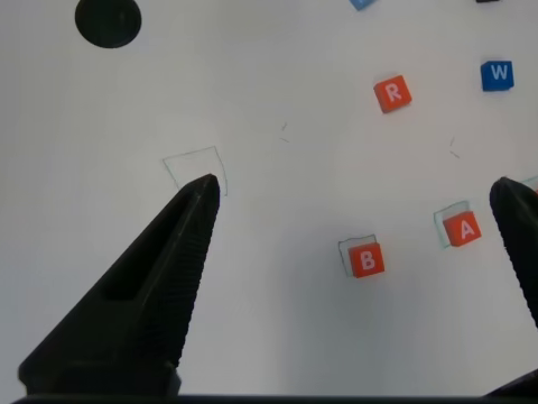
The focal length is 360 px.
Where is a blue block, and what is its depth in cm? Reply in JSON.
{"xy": [495, 71], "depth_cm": 39.6}
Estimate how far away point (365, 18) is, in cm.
38.9
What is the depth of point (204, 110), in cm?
35.5
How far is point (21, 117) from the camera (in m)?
0.327
